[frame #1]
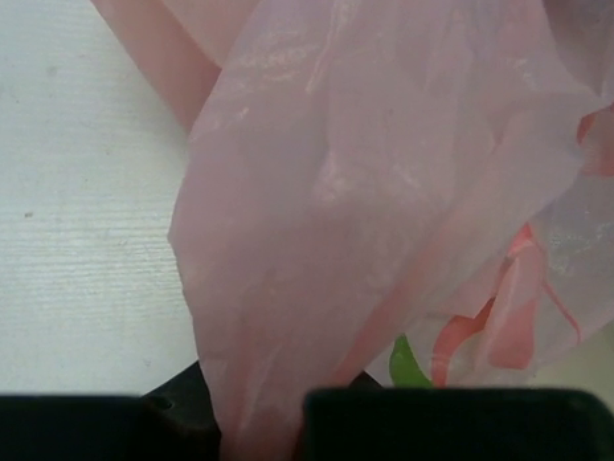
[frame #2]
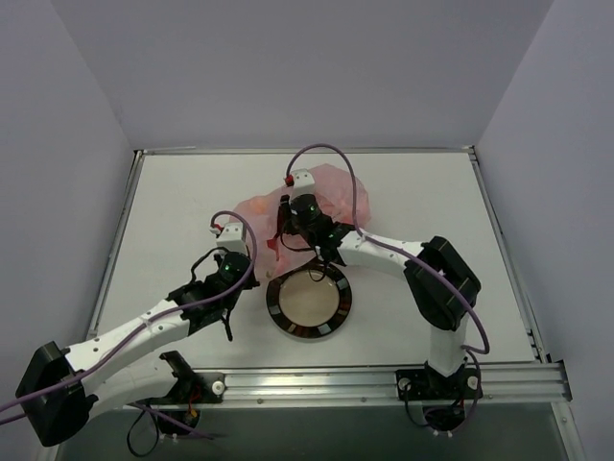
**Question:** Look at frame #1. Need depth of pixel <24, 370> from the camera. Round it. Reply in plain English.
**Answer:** Pixel <24, 370> appears at a camera distance of 9 inches.

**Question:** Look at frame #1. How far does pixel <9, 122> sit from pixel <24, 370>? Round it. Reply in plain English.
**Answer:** The Euclidean distance from pixel <24, 370> to pixel <9, 122> measures 5 inches.

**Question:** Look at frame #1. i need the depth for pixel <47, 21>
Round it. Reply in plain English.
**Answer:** The camera sees pixel <47, 21> at a depth of 10 inches.

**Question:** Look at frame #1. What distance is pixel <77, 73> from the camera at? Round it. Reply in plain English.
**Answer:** Looking through the camera, pixel <77, 73> is about 10 inches away.

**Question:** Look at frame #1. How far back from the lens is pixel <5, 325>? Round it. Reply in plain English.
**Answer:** By my estimate, pixel <5, 325> is 9 inches from the camera.

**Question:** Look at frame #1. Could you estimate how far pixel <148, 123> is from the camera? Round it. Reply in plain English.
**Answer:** The estimated depth of pixel <148, 123> from the camera is 10 inches.

